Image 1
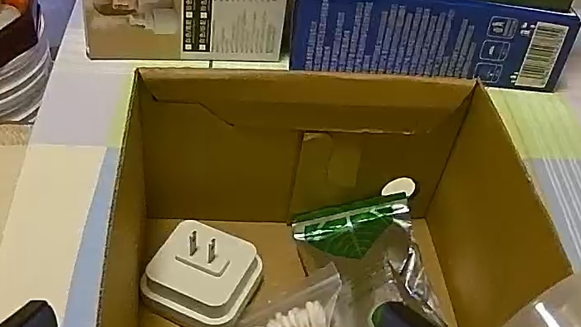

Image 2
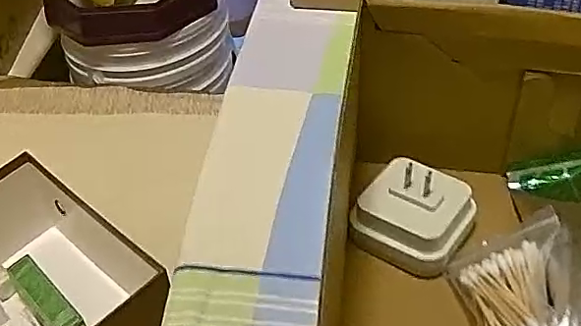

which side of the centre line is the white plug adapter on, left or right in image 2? Right.
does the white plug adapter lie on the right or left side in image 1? Left.
